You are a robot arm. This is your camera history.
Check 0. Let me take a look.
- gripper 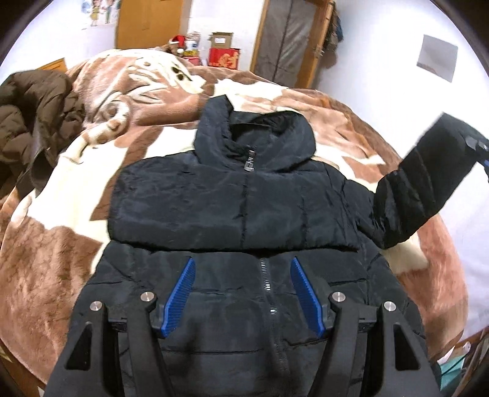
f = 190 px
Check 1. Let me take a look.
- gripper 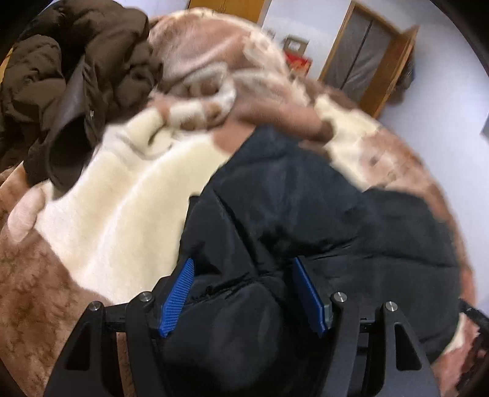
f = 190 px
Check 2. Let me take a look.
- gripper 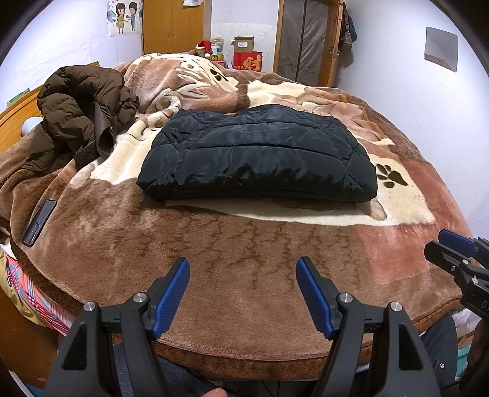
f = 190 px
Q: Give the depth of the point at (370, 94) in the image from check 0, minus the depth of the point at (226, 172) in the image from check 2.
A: 91.3 cm
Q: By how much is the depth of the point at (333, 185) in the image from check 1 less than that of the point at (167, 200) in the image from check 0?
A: 10.9 cm
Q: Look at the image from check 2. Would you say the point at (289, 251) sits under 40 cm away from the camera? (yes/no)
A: Yes
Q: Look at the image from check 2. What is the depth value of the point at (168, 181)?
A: Roughly 30.9 cm
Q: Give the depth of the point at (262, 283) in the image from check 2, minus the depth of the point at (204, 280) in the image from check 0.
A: 3.8 cm
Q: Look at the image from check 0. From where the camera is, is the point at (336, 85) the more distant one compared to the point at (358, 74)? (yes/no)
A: Yes
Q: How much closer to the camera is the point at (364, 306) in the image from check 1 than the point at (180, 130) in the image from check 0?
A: 40.6 cm
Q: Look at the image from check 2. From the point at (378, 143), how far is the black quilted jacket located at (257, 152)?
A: Roughly 58.9 cm
